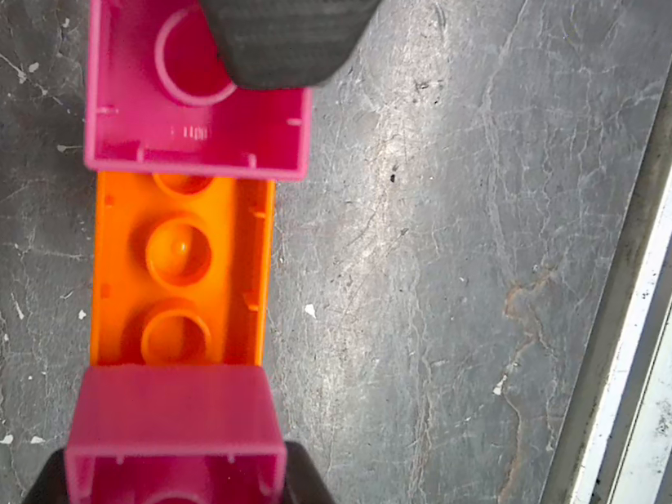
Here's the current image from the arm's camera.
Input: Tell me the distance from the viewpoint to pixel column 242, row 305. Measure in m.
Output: 0.099 metres
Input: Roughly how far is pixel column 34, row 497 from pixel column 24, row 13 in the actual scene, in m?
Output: 0.177 metres
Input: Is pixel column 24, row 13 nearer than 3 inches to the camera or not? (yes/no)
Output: No
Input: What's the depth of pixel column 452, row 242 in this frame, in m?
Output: 0.256 metres
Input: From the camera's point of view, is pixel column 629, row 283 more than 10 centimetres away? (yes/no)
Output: Yes
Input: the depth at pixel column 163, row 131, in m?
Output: 0.078 metres
